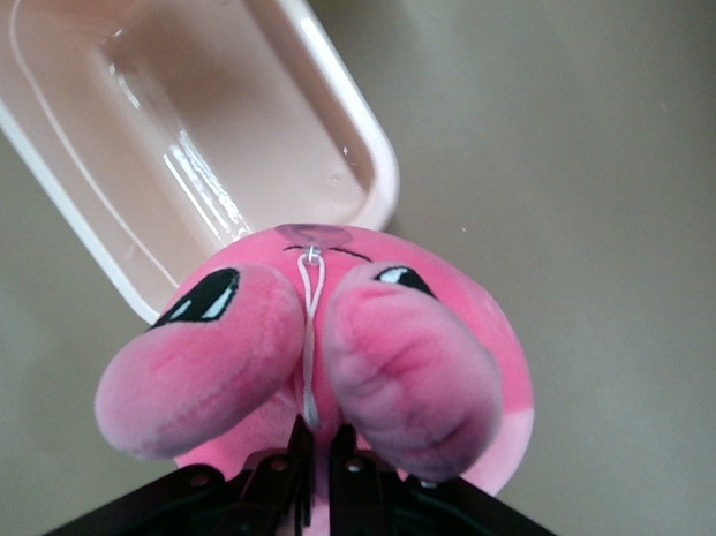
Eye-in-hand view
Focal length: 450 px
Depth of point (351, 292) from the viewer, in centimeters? 11.7
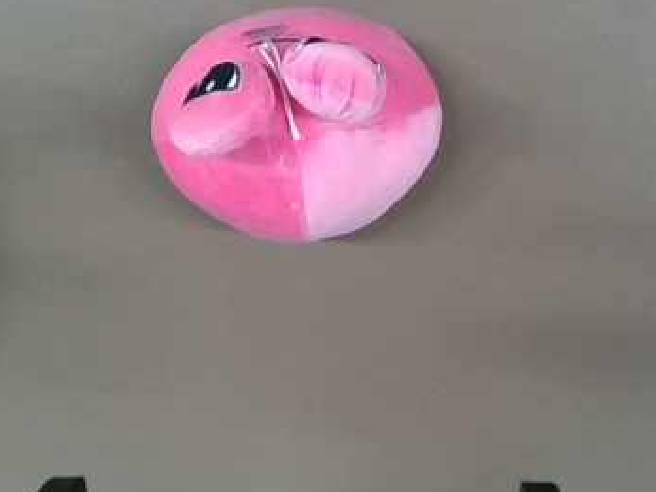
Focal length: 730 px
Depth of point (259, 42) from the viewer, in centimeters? 40.3
